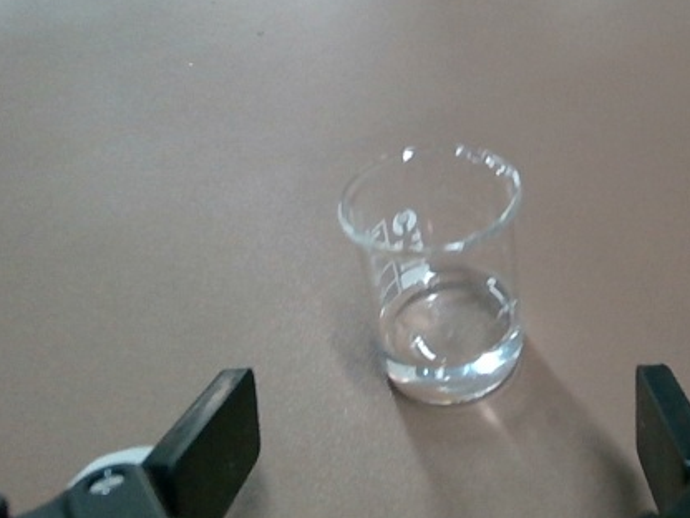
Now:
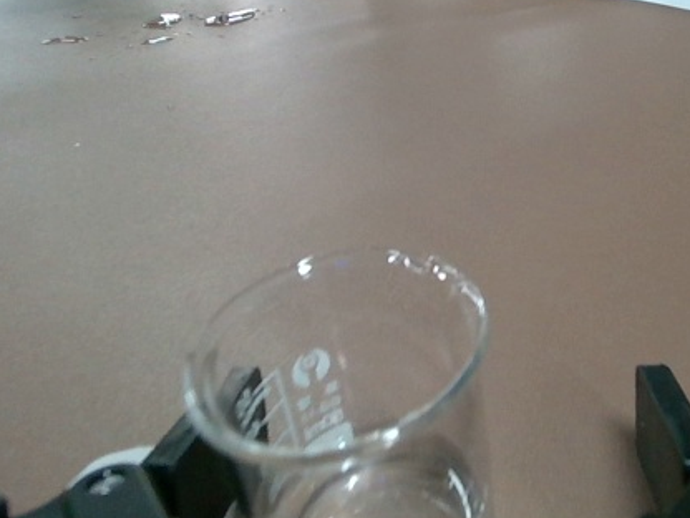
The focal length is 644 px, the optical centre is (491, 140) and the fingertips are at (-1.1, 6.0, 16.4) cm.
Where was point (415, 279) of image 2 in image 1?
[474, 167]
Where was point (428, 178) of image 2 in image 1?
[481, 97]
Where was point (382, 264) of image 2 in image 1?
[451, 156]
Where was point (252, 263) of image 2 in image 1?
[341, 163]
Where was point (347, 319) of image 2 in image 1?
[427, 191]
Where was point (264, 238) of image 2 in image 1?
[345, 146]
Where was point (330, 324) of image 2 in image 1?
[416, 194]
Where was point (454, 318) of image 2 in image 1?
[500, 192]
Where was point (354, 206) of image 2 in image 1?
[420, 120]
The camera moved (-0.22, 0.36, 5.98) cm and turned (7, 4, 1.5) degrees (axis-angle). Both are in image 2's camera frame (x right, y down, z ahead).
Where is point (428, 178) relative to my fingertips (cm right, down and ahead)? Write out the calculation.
Match in image 1: (481, 97)
Lens distortion: small
With the camera's turn undone = (481, 97) rotated by (-7, -4, -1.5) degrees = (436, 177)
Shift in x = 436 - 428 = 8 px, too small to triangulate
Estimated depth ≈ 27.6 cm
Right of the camera = (x - centre x) × depth / focal length = (428 - 491) × 27.6 / 644 = -2.7 cm
Down from the camera = (y - centre y) × depth / focal length = (178 - 140) × 27.6 / 644 = 1.6 cm
Offset = (right, down, depth) - fingertips = (-2.7, 1.6, 27.6) - (-1.1, 6.0, 16.4) = (-1.6, -4.4, 11.2) cm
If I closed now, would that point be between the fingertips? no
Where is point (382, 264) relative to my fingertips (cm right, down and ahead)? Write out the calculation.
Match in image 1: (451, 156)
Lens distortion: small, but the point shifts too little to triangulate reliably
Estimated depth ≈ 21.9 cm
Right of the camera = (x - centre x) × depth / focal length = (382 - 491) × 21.9 / 644 = -3.7 cm
Down from the camera = (y - centre y) × depth / focal length = (264 - 140) × 21.9 / 644 = 4.2 cm
Offset = (right, down, depth) - fingertips = (-3.7, 4.2, 21.9) - (-1.1, 6.0, 16.4) = (-2.6, -1.8, 5.5) cm
If I closed now, would that point be between the fingertips? no
